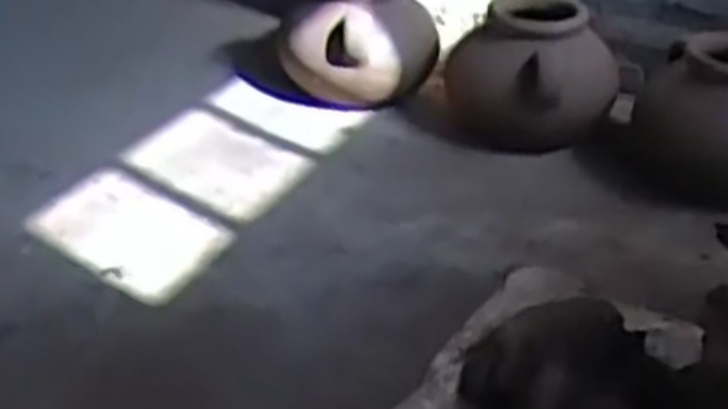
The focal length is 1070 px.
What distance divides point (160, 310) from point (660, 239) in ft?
2.211

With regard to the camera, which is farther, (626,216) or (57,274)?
(626,216)

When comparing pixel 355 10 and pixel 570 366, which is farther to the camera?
pixel 355 10

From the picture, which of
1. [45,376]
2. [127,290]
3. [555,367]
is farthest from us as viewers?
[127,290]

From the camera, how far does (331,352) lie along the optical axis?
3.914ft

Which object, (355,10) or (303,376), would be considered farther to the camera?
(355,10)

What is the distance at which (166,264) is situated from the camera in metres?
1.350

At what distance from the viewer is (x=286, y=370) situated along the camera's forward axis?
3.853 feet

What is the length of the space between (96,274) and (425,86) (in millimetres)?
630

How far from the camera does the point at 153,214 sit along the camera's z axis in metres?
1.452

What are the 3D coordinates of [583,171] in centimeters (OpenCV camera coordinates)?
(31.5, -4.8, 152.5)

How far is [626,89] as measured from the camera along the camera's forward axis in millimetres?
1658

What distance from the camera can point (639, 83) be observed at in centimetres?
164.7

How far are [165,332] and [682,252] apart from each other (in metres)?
0.682

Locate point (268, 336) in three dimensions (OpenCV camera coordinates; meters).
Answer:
(-0.105, 0.147, 1.200)

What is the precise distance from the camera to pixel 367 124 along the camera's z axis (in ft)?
5.368

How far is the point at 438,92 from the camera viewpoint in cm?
169.8

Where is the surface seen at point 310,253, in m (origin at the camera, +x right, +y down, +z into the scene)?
(-0.065, 0.061, 1.327)

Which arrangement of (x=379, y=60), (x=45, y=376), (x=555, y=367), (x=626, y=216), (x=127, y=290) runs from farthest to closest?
1. (x=379, y=60)
2. (x=626, y=216)
3. (x=127, y=290)
4. (x=45, y=376)
5. (x=555, y=367)

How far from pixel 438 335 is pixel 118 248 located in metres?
0.421

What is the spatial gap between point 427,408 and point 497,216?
420mm

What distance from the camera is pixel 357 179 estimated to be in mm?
1481

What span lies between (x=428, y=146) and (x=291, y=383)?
0.556 m
